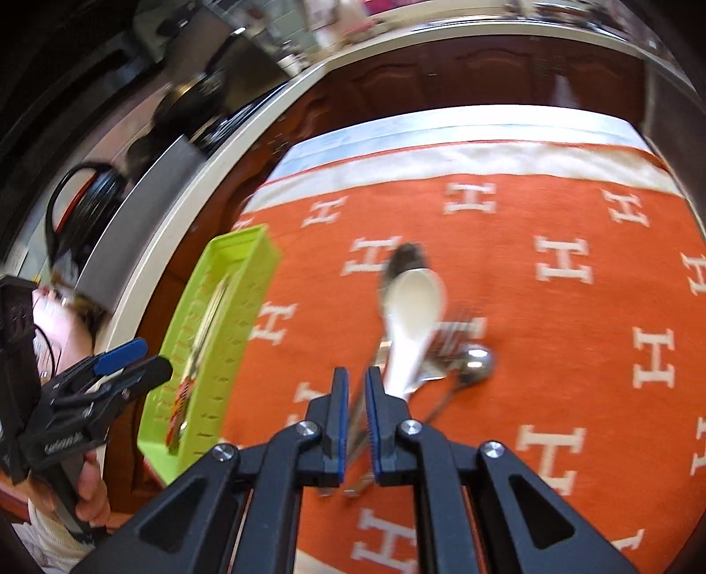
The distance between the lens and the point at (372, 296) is 0.229 m.
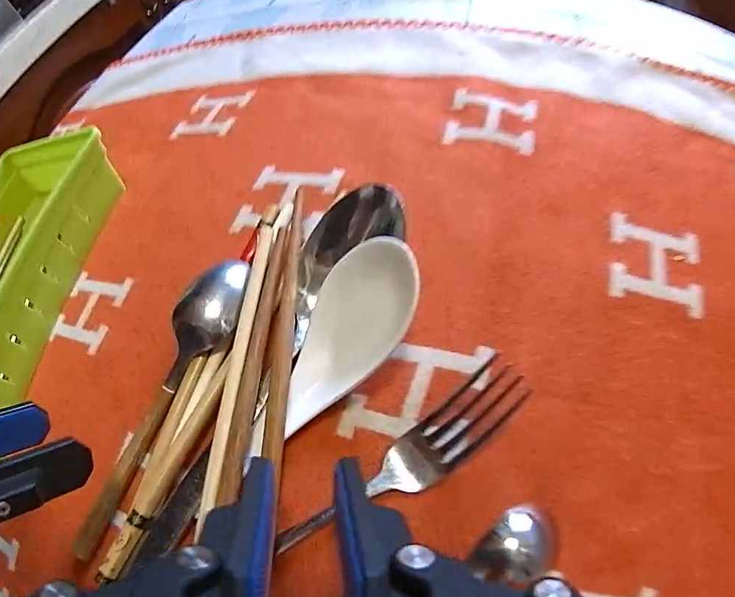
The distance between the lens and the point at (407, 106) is 0.235 m.
